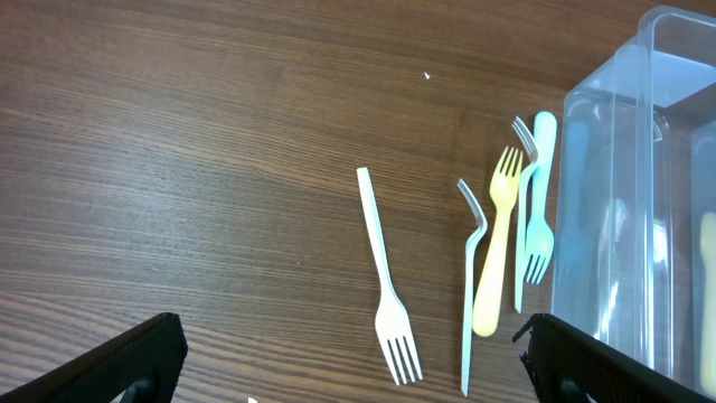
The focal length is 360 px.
1. If the white fork located at (394,330) and the beige fork located at (506,177) traded places in a tray, with the white fork located at (394,330) moving to where the beige fork located at (506,177) is, which way in the image would the white fork located at (394,330) move, right or left? Return JSON.
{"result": "right"}
2. From the camera's view, does putting your hand on the right side of the white fork located at (394,330) and pushing move the white fork located at (394,330) toward the beige fork located at (506,177)? Return JSON.
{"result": "no"}
3. If you spun the picture half a turn, which of the beige fork located at (506,177) or the white fork located at (394,330) would sit lower in the frame? Return JSON.
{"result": "the beige fork"}
4. If you convert top-origin pixel y to y-up coordinates using y' = height - y, which has the larger y', the beige fork located at (506,177) or the white fork located at (394,330)? Return JSON.
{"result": "the beige fork"}
